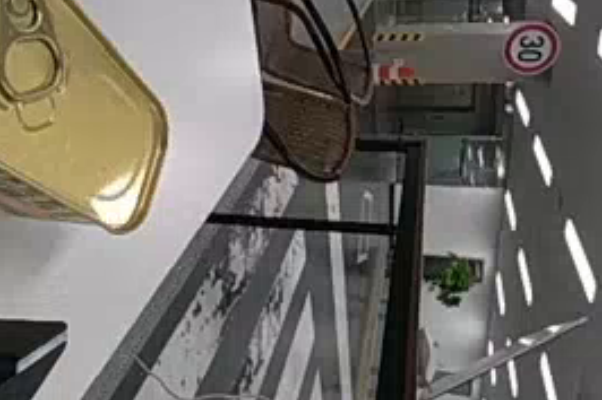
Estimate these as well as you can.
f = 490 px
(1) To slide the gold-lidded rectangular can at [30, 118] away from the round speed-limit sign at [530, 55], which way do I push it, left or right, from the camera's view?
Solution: left
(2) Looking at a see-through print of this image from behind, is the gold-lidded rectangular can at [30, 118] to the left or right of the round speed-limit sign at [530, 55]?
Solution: right
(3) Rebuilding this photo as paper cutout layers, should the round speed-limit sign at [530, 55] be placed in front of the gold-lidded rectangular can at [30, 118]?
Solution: no
